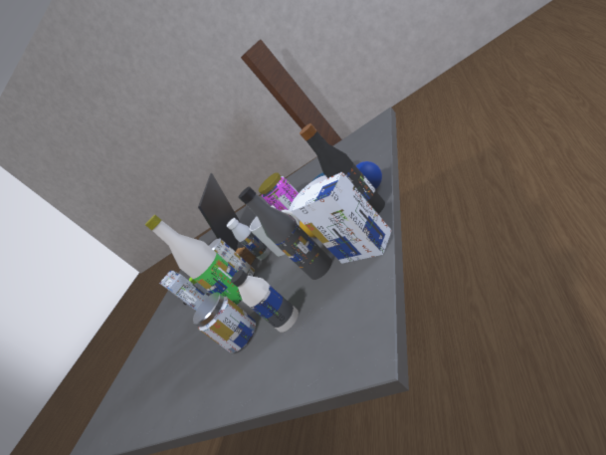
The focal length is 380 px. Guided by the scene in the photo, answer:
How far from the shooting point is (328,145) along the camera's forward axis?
0.751 m

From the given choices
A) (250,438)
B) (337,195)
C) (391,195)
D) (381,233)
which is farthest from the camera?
(250,438)

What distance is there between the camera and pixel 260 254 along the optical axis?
1.043 meters

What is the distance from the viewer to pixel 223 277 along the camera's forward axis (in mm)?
839

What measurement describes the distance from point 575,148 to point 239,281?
4.925ft

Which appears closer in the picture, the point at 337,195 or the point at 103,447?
the point at 337,195

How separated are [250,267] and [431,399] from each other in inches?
27.95

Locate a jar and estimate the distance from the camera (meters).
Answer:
(278, 191), 1.097 meters

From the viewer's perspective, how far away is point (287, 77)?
2673 millimetres

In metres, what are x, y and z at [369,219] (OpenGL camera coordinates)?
(0.120, 0.014, -0.687)

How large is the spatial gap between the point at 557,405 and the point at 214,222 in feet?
3.372

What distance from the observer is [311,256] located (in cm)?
76.1

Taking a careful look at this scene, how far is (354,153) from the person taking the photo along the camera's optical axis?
1.138 meters

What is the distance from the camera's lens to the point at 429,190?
6.556ft

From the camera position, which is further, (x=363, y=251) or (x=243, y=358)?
(x=243, y=358)

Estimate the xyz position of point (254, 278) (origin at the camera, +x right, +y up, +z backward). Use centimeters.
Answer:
(-9.0, -9.4, -70.9)

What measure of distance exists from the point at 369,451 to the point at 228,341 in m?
0.735

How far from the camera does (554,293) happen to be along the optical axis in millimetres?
1156

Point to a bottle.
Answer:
(340,163)
